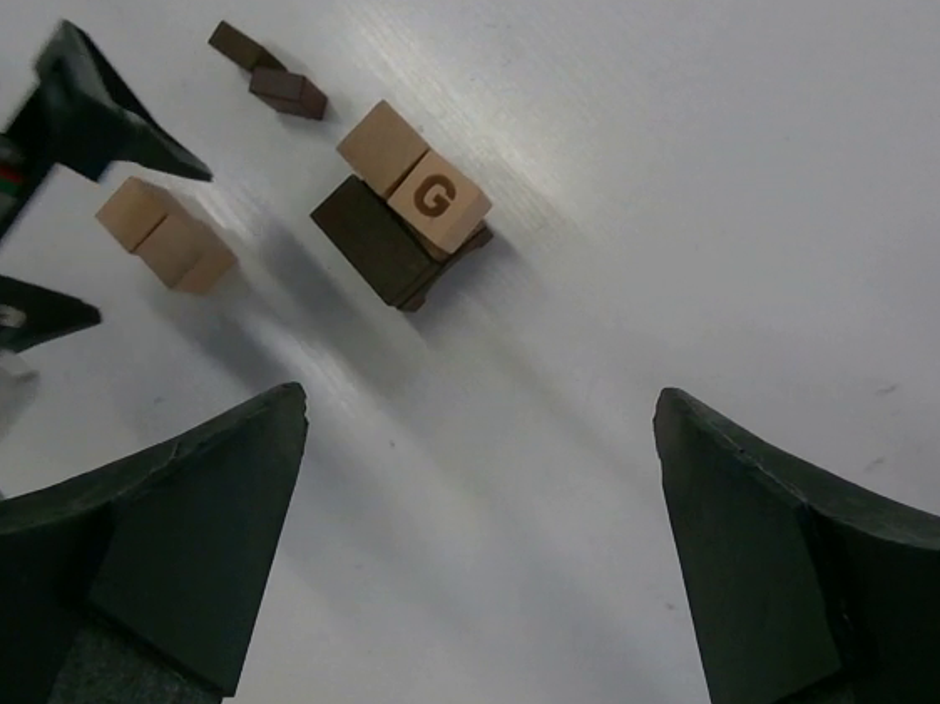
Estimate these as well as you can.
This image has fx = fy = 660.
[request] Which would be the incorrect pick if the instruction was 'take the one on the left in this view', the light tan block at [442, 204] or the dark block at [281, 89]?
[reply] the light tan block
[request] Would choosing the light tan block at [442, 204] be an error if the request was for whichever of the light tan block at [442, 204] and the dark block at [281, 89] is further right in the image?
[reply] no
